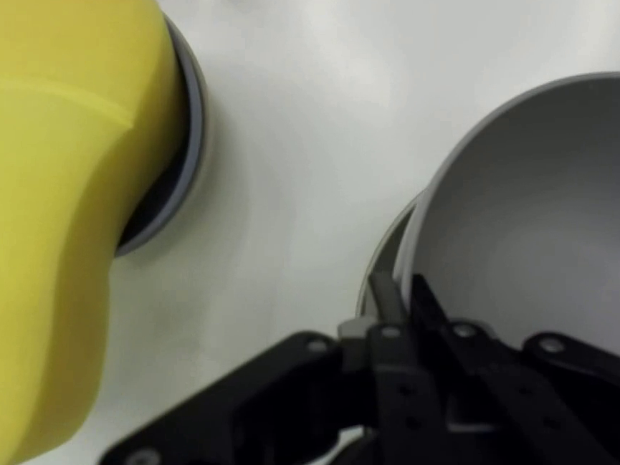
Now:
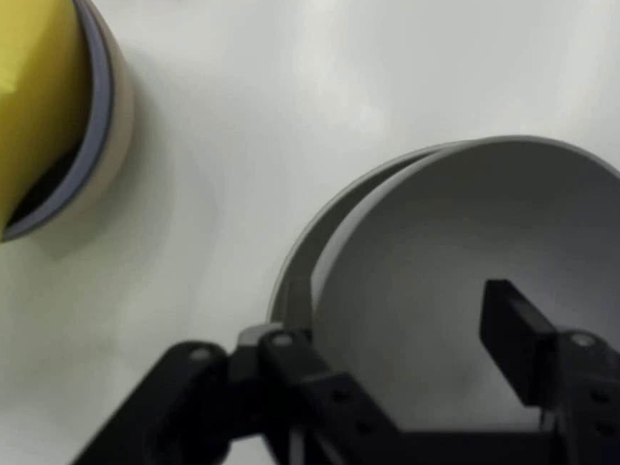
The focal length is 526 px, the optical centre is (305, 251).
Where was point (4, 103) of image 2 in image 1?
[125, 140]
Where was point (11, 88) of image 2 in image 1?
[130, 125]
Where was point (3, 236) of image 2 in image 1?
[115, 254]
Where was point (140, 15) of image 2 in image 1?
[205, 24]
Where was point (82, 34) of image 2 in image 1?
[179, 62]
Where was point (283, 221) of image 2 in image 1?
[357, 217]
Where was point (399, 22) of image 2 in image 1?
[463, 14]
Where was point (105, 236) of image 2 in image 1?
[188, 241]
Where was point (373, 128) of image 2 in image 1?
[442, 121]
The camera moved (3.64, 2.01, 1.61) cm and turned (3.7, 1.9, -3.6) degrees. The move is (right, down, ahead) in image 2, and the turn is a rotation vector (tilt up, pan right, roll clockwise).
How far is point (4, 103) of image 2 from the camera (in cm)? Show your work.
Match in image 1: (125, 140)
Lens distortion: small
Corrected for the turn = (125, 140) rotated by (-3.7, -1.9, 3.6) degrees = (114, 162)
Disparity in x = 114 − 4 = 110 px
Pixels from centre = 114 − 305 = -191 px
Depth = (focal length × move right − pixels from centre × move ahead) / disparity = (526 × 3.64 − (-191) × 1.61) / 110 = (1914.64 − (-307.51)) / 110 = 2222.15 / 110 = 20.2 cm
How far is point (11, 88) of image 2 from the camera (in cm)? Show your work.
Match in image 1: (130, 125)
Lens distortion: small
Corrected for the turn = (130, 125) rotated by (-3.7, -1.9, 3.6) degrees = (120, 148)
Disparity in x = 120 − 11 = 109 px
Pixels from centre = 120 − 305 = -185 px
Depth = (focal length × move right − pixels from centre × move ahead) / disparity = (526 × 3.64 − (-185) × 1.61) / 109 = (1914.64 − (-297.85)) / 109 = 2212.49 / 109 = 20.3 cm
